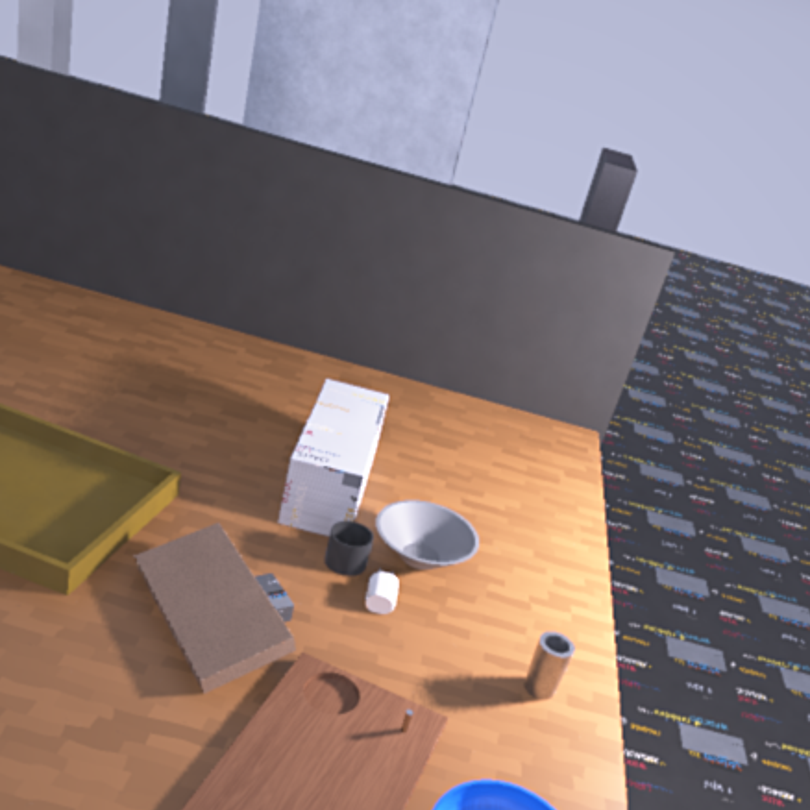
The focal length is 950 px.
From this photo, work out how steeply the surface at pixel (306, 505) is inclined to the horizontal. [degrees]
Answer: ~90 degrees
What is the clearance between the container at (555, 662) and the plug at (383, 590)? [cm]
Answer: ~14.2 cm
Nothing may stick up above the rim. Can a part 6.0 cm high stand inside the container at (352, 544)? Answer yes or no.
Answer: No
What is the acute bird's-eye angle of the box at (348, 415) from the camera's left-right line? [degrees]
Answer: ~83 degrees
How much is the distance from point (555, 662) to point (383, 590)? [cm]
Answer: ~18.2 cm
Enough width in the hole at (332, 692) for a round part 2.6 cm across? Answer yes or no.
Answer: Yes
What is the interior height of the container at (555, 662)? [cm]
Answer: ~5.4 cm
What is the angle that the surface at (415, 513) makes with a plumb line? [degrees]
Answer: ~45 degrees
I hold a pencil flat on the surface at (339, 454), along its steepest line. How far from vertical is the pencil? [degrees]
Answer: ~90 degrees
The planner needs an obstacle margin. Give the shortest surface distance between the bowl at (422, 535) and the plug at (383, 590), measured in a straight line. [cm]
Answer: ~1.8 cm
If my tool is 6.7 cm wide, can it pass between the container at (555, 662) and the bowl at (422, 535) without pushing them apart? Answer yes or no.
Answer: Yes
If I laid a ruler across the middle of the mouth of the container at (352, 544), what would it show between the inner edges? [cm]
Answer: ~4.1 cm
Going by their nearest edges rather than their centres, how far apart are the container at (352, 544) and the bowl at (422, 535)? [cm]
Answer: ~0.8 cm
